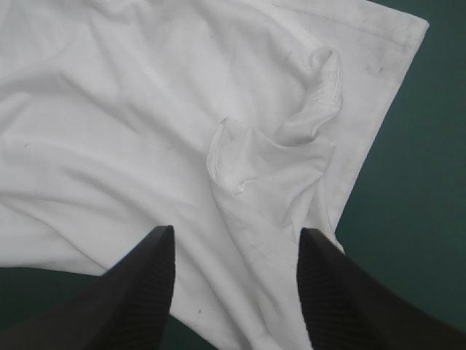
The side-to-side move that centers the gripper on the T-shirt at pixel (108, 109) is 112 mm left.
In camera coordinates, the T-shirt at pixel (108, 109) has a depth of 321 mm.
